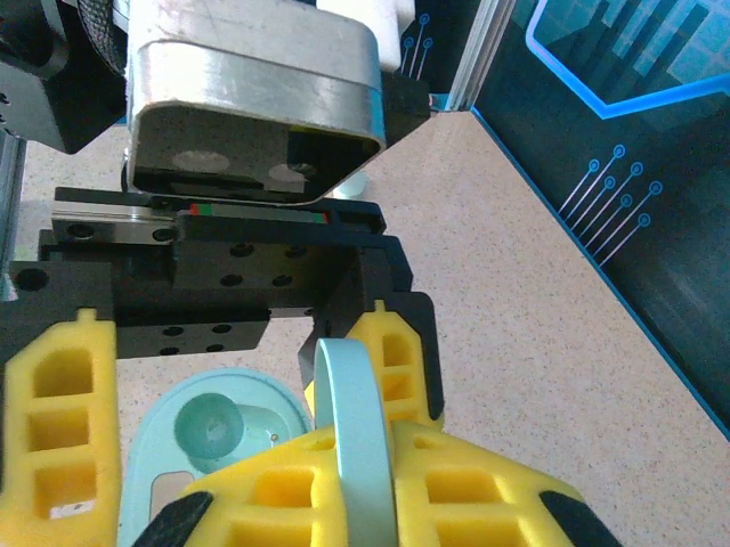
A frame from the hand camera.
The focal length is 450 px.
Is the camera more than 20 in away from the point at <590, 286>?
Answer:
Yes
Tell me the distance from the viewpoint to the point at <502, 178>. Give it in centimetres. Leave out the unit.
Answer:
72
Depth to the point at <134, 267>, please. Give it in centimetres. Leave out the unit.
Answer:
12
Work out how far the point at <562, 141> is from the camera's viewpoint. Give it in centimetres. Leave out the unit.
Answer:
69
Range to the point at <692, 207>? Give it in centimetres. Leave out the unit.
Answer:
52
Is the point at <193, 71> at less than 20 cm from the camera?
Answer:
Yes
